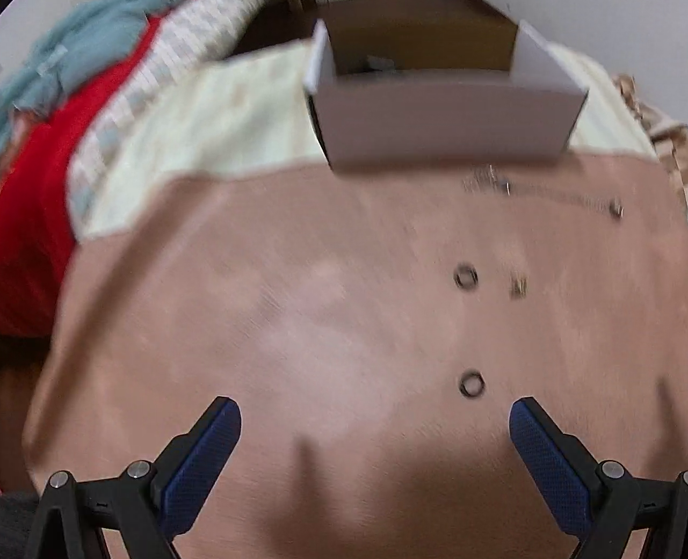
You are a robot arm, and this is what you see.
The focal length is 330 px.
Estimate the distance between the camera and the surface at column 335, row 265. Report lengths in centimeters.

19.4

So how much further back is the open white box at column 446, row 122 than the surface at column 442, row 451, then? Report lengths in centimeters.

4.7

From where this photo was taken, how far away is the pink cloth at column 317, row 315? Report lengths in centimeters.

18.2

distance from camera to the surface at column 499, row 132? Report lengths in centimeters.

19.0

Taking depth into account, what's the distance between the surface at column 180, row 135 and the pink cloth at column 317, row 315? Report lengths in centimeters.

25.1

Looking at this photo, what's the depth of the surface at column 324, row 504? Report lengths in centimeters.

13.7

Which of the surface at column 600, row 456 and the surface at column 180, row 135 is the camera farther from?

surface at column 180, row 135

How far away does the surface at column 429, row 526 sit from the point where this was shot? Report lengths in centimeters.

12.4

